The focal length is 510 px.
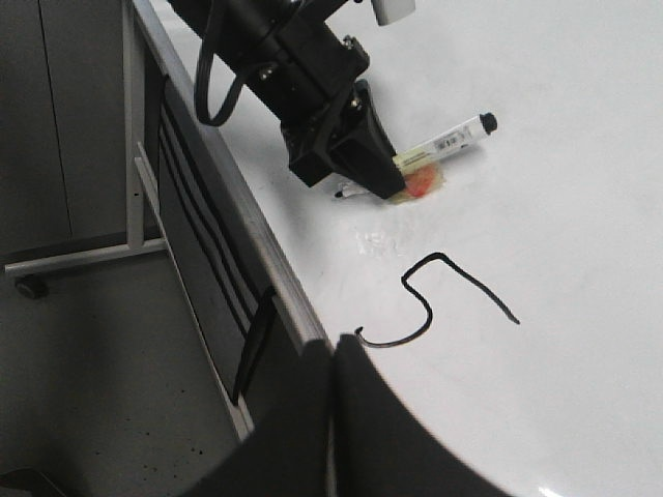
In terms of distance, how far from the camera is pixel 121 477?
1094mm

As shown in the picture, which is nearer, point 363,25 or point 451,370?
point 451,370

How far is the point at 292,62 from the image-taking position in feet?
1.032

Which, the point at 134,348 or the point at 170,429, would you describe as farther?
the point at 134,348

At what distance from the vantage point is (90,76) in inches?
34.65

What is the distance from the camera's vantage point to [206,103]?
342mm

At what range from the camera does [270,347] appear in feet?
1.979

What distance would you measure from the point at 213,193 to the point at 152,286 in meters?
0.825

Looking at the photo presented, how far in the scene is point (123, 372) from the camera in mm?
1231

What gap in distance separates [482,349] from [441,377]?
0.105ft

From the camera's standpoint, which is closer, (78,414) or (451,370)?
(451,370)

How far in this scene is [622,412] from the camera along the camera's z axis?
27.9 cm

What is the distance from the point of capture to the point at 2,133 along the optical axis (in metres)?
0.951

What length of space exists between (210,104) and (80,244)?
93.5cm

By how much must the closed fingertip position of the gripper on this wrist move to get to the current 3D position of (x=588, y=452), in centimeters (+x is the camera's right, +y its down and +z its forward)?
(13.8, 8.6, 16.3)

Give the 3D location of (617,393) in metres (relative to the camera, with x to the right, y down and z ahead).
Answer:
(0.156, 0.086, 0.283)

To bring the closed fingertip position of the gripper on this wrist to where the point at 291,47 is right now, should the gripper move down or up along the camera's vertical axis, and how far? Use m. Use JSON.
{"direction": "up", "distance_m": 0.147}

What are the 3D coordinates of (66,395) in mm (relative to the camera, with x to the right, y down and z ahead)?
(-632, 370, 1203)

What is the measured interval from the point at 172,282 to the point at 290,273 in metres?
1.016

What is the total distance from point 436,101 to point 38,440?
1.187 meters

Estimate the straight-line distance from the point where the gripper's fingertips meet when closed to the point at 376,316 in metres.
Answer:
0.252

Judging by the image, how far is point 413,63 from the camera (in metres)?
0.421

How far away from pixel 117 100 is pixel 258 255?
66.0 cm

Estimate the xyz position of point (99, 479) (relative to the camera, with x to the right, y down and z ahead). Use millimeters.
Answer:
(-502, 517, 1090)

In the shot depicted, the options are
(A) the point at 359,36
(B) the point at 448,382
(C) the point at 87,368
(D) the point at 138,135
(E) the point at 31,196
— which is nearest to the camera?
(B) the point at 448,382

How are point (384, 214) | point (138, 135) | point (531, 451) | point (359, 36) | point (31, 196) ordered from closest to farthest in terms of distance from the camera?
1. point (531, 451)
2. point (384, 214)
3. point (359, 36)
4. point (138, 135)
5. point (31, 196)

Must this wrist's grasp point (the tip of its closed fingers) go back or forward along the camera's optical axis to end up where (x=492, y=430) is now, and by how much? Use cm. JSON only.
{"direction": "forward", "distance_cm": 19.0}
